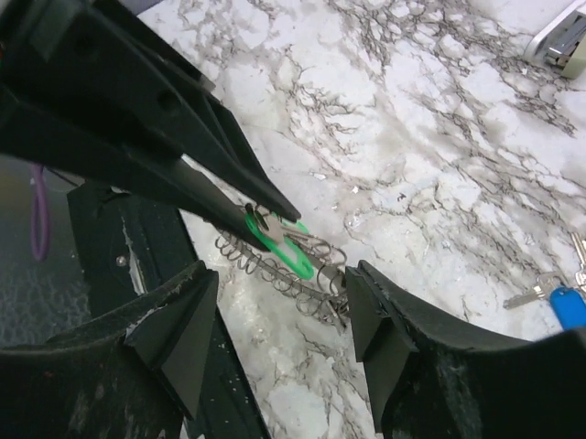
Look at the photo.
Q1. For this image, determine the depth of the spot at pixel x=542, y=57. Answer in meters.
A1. 0.367 meters

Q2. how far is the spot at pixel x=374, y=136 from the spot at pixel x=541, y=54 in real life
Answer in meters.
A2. 0.188 meters

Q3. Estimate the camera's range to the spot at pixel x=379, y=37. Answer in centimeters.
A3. 44.3 centimeters

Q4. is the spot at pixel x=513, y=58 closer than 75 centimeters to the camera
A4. Yes

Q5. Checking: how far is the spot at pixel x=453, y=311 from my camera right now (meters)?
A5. 0.299 meters

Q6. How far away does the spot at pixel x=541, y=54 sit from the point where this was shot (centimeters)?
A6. 36.5 centimeters

